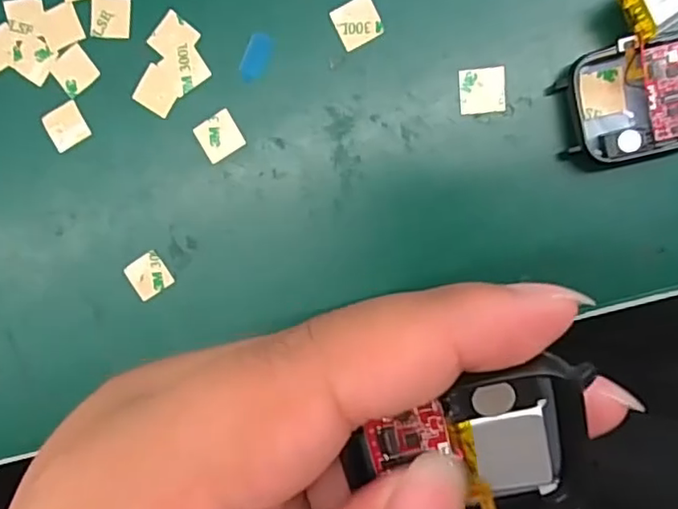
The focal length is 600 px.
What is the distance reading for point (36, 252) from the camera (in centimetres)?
22.9

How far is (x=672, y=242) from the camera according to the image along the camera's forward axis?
21.6cm

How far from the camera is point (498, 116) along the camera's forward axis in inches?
8.44

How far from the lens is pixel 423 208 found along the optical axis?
220 mm

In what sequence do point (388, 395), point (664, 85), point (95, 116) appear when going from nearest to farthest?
point (388, 395), point (664, 85), point (95, 116)

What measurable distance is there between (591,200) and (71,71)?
19.8cm

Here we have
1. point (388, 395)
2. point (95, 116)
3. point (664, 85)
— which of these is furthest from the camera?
point (95, 116)

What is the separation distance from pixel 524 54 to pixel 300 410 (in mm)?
170

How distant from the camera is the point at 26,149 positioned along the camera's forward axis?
225 millimetres

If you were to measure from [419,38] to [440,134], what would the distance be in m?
0.034

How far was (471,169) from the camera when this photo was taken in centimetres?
21.7

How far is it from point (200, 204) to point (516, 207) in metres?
0.116

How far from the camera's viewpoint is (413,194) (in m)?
0.219

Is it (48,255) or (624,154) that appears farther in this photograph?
(48,255)

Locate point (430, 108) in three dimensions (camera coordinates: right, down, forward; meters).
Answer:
(0.032, -0.052, 0.215)

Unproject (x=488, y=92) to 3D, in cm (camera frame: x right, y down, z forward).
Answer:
(5.2, -5.7, 21.4)

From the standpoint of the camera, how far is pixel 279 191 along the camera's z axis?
0.222 m

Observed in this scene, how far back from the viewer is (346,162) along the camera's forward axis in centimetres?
21.9

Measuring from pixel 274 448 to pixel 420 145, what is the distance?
152 millimetres

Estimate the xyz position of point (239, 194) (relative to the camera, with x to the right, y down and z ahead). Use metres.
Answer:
(-0.037, -0.022, 0.223)

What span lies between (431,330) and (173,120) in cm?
16.3

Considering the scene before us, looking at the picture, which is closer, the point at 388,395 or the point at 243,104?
the point at 388,395

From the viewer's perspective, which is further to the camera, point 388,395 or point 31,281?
point 31,281
